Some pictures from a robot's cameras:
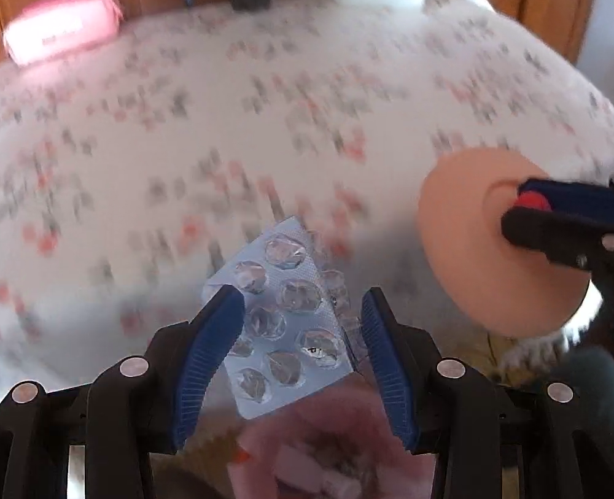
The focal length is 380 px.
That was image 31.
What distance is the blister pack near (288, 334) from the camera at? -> approx. 4.8 inches
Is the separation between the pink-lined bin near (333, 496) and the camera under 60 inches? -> yes
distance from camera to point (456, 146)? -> approx. 10.0 inches
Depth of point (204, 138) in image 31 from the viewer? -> approx. 9.9 inches
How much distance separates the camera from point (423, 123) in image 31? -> approx. 10.7 inches
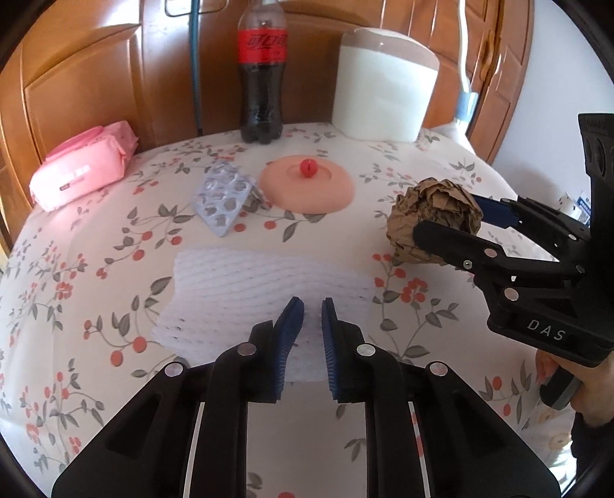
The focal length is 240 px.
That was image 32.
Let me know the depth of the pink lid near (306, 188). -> approx. 8.5 inches
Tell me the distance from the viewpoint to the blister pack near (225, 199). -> approx. 7.1 inches
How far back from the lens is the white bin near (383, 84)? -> approx. 10.7 inches
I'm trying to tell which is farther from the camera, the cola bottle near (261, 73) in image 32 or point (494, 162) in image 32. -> point (494, 162) in image 32
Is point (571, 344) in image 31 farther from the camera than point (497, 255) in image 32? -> yes
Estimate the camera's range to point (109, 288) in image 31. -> approx. 6.8 inches
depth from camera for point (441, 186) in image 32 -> approx. 4.8 inches
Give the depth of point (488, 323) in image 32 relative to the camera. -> approx. 3.1 inches
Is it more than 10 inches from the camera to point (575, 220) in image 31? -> no
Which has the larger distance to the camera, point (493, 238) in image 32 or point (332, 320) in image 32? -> point (493, 238) in image 32
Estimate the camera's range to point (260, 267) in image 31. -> approx. 4.8 inches
